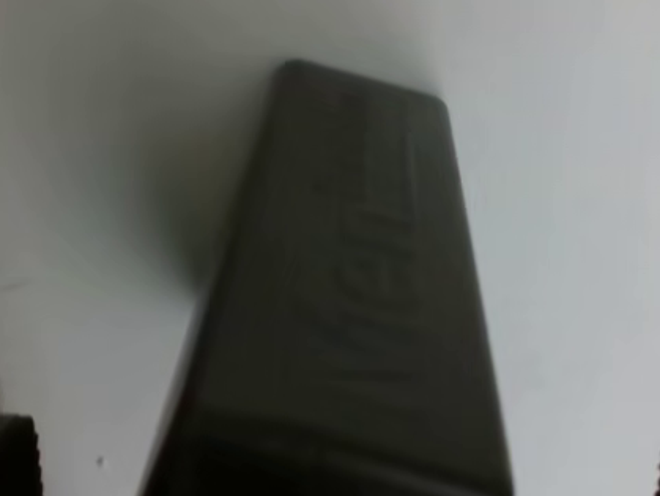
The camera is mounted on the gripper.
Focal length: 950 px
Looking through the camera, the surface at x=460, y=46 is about 7 in away.
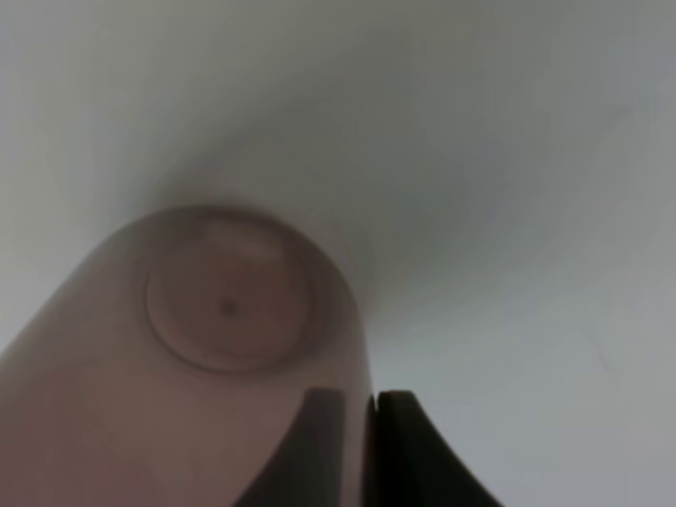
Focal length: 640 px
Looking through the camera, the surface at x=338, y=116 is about 5 in away.
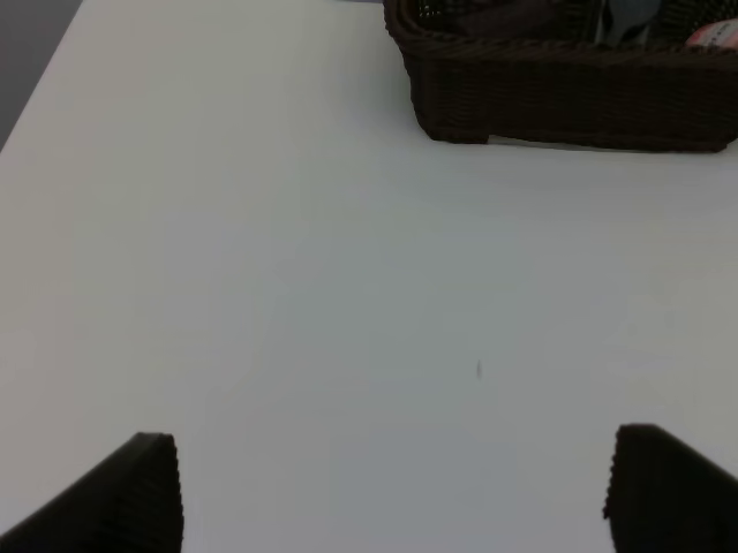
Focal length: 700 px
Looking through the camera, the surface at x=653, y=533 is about 4 in away.
